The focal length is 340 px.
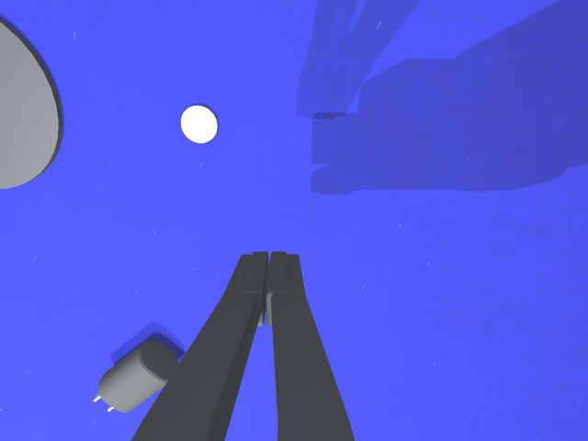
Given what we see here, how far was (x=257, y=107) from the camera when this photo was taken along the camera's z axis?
7.14 inches

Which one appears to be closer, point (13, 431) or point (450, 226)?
point (450, 226)

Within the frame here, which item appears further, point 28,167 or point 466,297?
point 466,297

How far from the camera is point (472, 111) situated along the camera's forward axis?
0.595ft

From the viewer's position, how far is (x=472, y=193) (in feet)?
0.652

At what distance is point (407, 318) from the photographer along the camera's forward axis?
0.765 ft

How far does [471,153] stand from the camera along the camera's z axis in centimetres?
19.0

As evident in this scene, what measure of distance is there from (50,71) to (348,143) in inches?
6.38

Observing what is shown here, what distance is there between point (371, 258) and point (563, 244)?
0.394 ft

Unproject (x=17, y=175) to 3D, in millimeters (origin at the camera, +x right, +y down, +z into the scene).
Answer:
(-158, -25, 192)

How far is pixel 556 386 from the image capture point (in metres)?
0.256

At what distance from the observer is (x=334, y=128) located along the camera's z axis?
0.185 meters

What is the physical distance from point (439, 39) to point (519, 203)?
0.351ft

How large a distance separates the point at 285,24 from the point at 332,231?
115 mm

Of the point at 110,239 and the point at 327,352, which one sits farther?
the point at 327,352

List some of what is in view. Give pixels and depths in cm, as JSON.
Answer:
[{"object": "coin", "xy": [198, 124], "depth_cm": 18.3}, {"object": "charger", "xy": [137, 376], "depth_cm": 22.0}]

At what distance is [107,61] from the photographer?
17.3 cm

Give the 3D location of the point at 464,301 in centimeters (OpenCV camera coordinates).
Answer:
(11.6, 5.5, 22.8)
